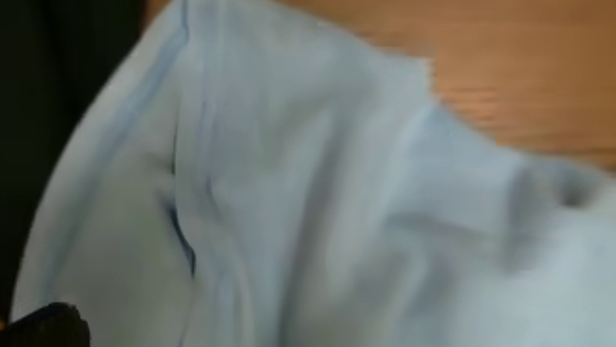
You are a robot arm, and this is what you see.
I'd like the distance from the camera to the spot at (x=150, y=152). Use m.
Approximately 0.23 m
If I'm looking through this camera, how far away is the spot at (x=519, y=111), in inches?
Approximately 10 in
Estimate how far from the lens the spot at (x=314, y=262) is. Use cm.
Approximately 24 cm
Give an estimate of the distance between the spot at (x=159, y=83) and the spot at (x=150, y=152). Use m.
Approximately 0.03 m
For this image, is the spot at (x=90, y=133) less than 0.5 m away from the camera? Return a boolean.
True
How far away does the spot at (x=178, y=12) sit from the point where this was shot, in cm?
Approximately 24 cm
